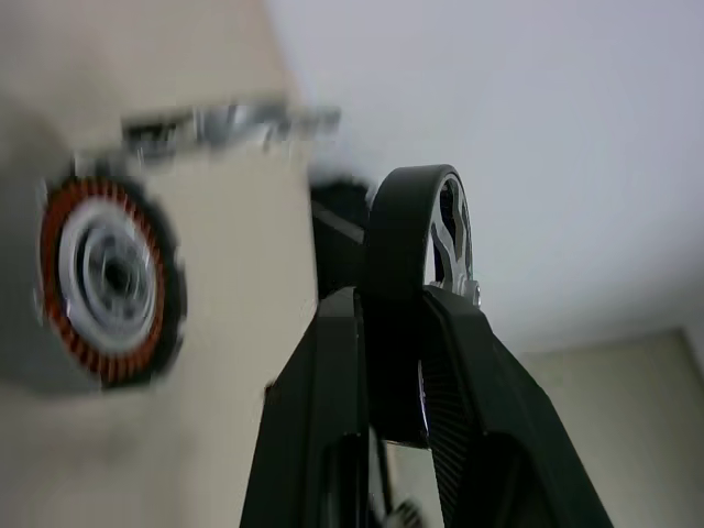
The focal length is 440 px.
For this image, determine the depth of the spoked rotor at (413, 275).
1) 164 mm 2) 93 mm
2
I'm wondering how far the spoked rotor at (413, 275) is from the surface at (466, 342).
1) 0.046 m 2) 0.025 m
2
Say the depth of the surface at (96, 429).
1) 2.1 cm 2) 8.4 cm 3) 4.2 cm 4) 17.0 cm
4
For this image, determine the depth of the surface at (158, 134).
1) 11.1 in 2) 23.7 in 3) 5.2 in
3
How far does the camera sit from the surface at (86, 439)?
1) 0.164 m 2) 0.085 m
1
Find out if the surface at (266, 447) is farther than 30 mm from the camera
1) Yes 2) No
1
